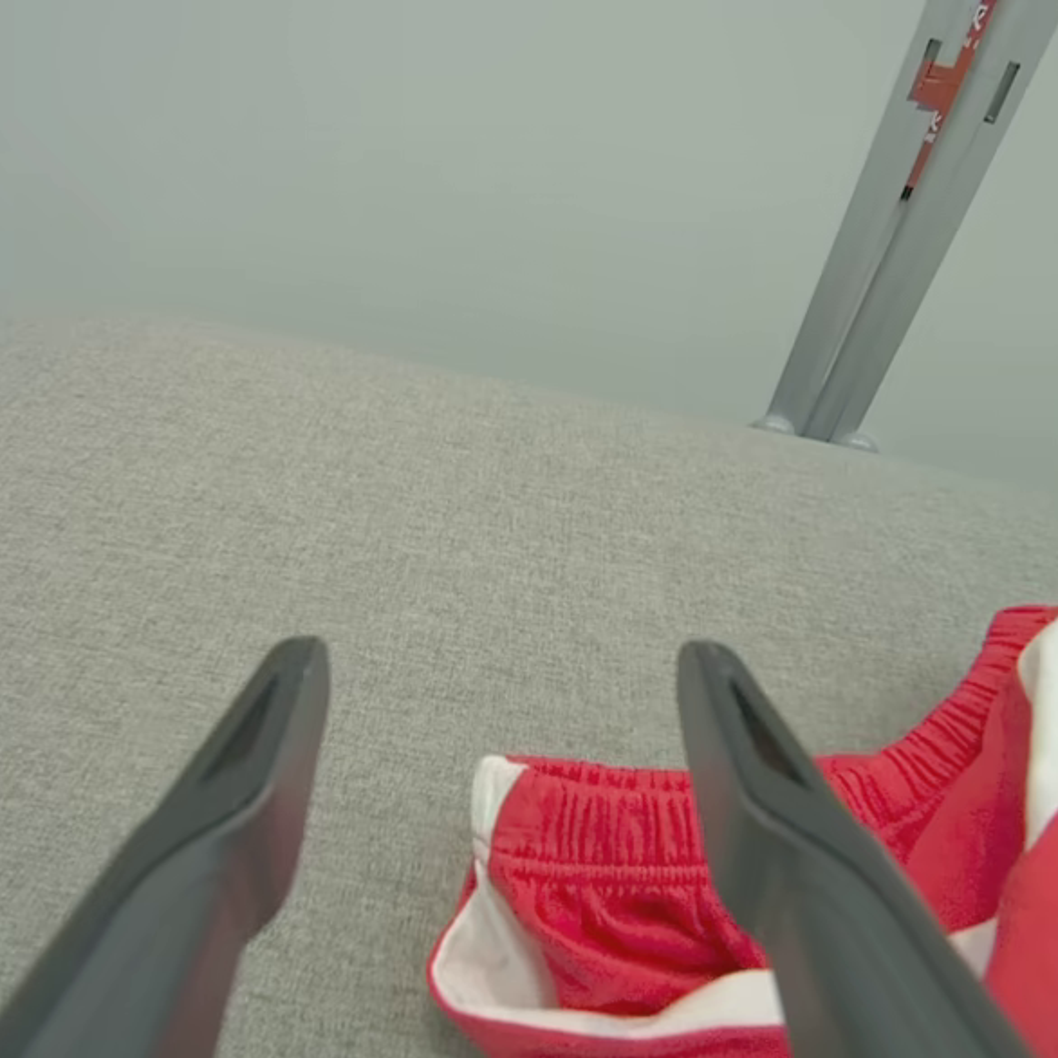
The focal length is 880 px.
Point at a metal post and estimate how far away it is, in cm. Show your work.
Position in the image: (894, 253)
Edge pixels: (855, 187), (956, 232)
Apparent span = √((956 - 855)² + (232 - 187)²) = 111 px
Physical span ≈ 7.7 cm
Distance from the camera = focal length × physical span / apparent span = 880 × 7.7 / 111 = 61.0 cm
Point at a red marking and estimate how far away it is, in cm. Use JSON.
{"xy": [941, 80], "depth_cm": 54.2}
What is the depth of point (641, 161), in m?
0.596
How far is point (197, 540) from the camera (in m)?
0.266
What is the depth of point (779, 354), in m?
0.667
